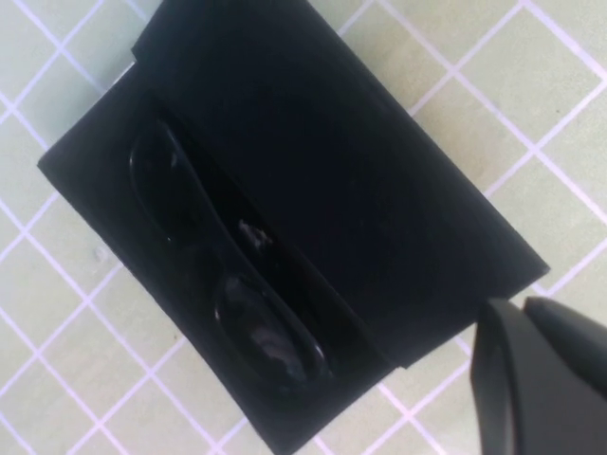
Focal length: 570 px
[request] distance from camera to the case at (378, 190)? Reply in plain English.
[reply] The range from the camera to the case at (378, 190) is 220 millimetres.
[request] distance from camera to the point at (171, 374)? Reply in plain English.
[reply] The range from the camera to the point at (171, 374) is 290 millimetres.
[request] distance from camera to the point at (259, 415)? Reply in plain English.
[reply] The range from the camera to the point at (259, 415) is 248 millimetres.
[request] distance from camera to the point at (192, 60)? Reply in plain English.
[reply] The range from the camera to the point at (192, 60) is 236 millimetres.
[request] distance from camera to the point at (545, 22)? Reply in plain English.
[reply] The range from the camera to the point at (545, 22) is 254 millimetres.
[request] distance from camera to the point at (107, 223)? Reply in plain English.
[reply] The range from the camera to the point at (107, 223) is 256 millimetres.
